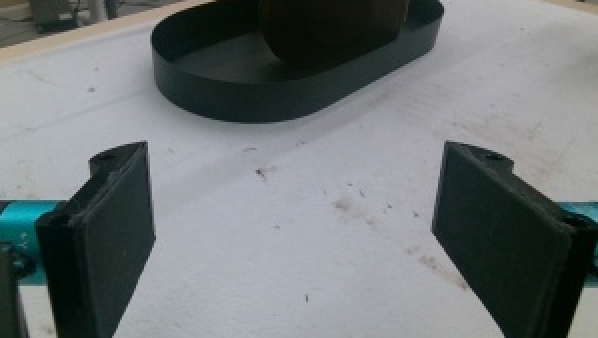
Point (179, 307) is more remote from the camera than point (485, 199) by 8.6cm.
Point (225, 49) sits 37.7cm from the camera.
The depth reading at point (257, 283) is 19.4cm.
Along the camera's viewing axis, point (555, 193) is 26.4cm out.
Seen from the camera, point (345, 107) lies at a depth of 31.9cm.
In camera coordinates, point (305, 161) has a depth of 26.6cm.
